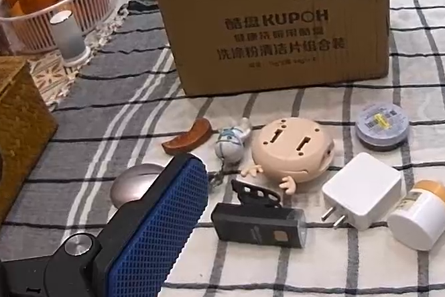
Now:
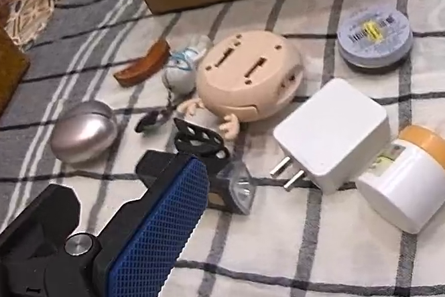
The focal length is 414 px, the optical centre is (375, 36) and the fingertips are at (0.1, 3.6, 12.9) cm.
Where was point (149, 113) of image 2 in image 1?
[207, 176]
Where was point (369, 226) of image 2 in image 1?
[394, 250]
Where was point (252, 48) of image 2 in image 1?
[297, 130]
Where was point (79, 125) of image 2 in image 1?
[136, 184]
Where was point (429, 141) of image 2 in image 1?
[438, 189]
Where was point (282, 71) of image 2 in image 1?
[323, 147]
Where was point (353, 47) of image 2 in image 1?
[369, 131]
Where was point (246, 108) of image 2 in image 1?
[299, 173]
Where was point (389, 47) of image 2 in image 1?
[395, 132]
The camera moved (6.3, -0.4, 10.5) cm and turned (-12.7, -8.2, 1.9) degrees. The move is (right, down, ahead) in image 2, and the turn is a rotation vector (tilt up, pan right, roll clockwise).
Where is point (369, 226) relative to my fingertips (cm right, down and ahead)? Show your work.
Same point in image 1: (394, 250)
Lens distortion: large, but it mostly cancels out here
Corrected for the turn = (394, 250) rotated by (12.7, 8.2, -1.9) degrees = (456, 145)
Shift in x = 456 − 369 = 87 px
Pixels from centre = 456 − 375 = 81 px
Depth = (focal length × move right − pixels from centre × move ahead) / shift = (414 × 6.3 − 81 × 10.5) / 87 = (2608.2 − 850.5) / 87 = 1757.7 / 87 = 20.2 cm
Right of the camera ≈ -0.3 cm
Down from the camera ≈ 10.0 cm
Offset = (right, down, depth) − fingertips = (-0.3, 10.0, 20.2) − (0.1, 3.6, 12.9) = (-0.4, 6.4, 7.3) cm
Between the fingers? no
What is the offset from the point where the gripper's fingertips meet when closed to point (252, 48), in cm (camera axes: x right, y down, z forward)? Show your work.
Same point in image 1: (297, 130)
Lens distortion: small
Corrected for the turn = (297, 130) rotated by (12.7, 8.2, -1.9) degrees = (360, 37)
Shift in x = 360 − 252 = 108 px
Pixels from centre = 360 − 375 = -15 px
Depth = (focal length × move right − pixels from centre × move ahead) / shift = (414 × 6.3 − (-15) × 10.5) / 108 = (2608.2 − (-157.5)) / 108 = 2765.7 / 108 = 25.6 cm
Right of the camera ≈ -7.8 cm
Down from the camera ≈ 0.8 cm
Offset = (right, down, depth) − fingertips = (-7.8, 0.8, 25.6) − (0.1, 3.6, 12.9) = (-7.9, -2.8, 12.7) cm
Between the fingers? no
